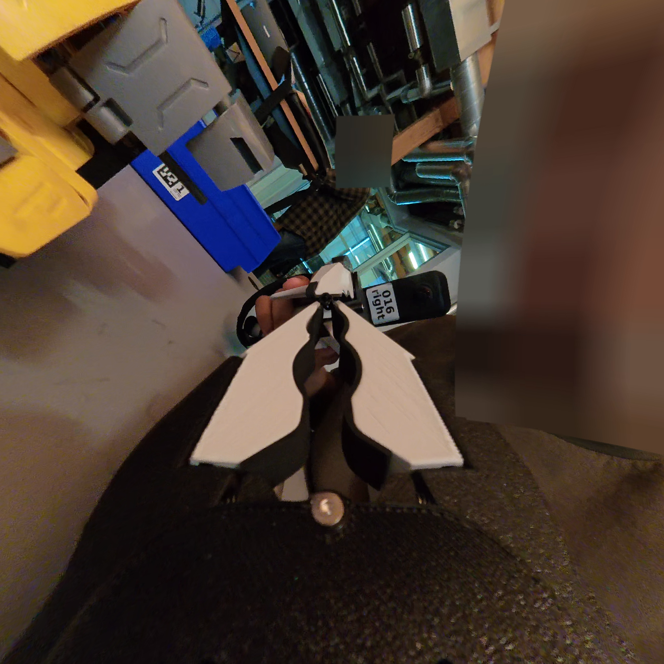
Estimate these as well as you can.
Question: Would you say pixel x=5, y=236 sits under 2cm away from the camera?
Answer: No.

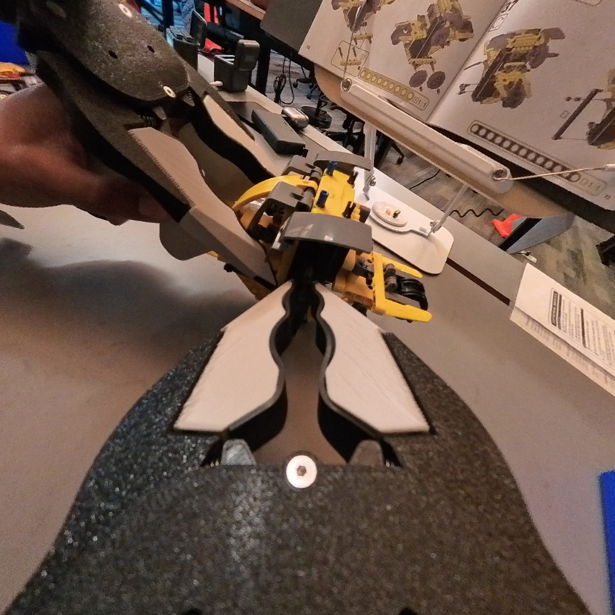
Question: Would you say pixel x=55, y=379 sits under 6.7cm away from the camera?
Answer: No.

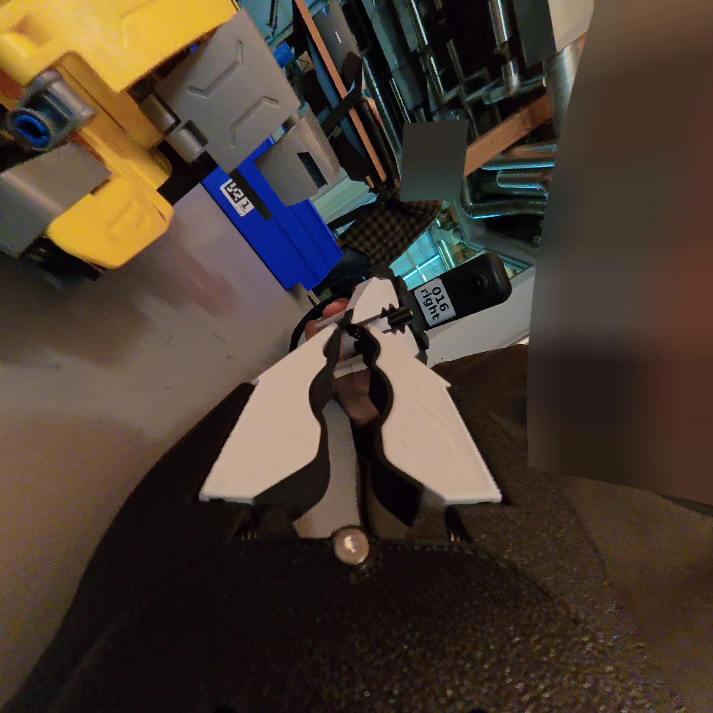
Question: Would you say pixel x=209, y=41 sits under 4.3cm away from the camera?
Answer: No.

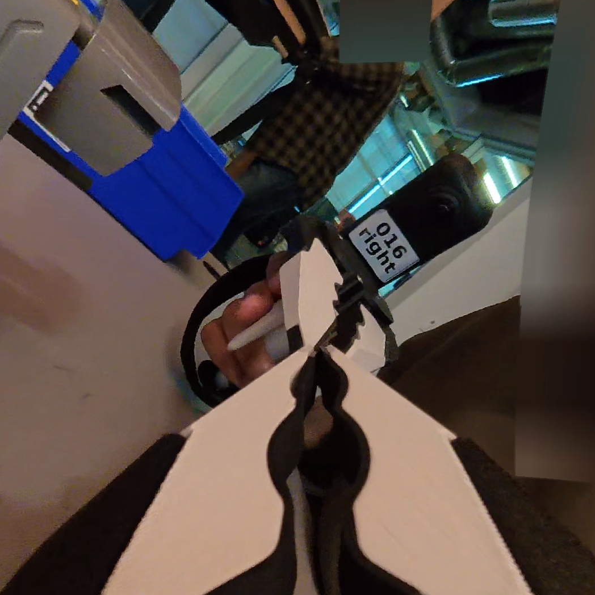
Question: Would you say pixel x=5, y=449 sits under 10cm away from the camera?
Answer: No.

